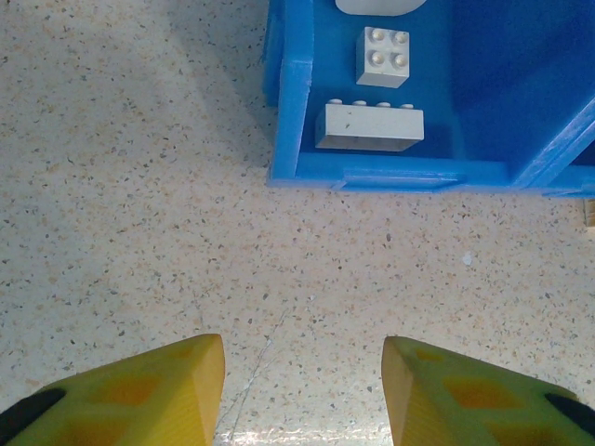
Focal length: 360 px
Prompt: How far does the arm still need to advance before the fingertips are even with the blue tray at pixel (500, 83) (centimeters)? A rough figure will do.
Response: ~17 centimeters

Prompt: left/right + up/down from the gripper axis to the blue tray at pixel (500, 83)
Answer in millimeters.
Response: Right by 121 millimeters, then up by 49 millimeters

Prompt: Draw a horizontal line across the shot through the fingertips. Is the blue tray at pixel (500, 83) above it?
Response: Yes

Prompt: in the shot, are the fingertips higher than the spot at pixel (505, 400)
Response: Yes

